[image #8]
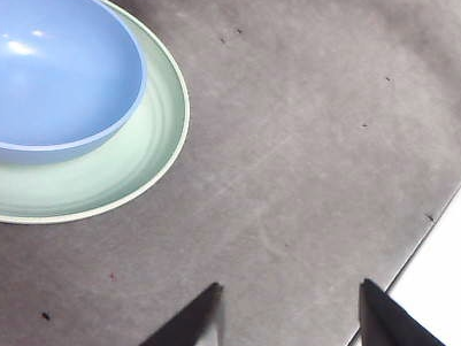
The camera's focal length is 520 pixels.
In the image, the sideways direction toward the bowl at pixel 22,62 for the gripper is left.
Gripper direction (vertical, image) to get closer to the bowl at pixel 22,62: up.
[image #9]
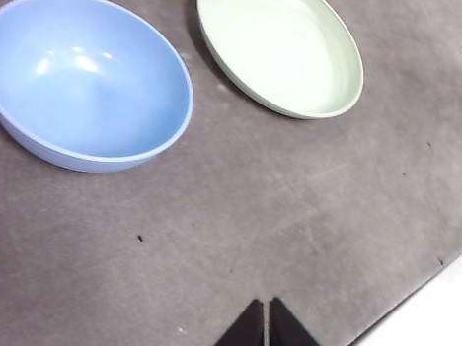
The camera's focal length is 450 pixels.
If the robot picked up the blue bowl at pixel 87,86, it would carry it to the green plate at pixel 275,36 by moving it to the right in the frame.
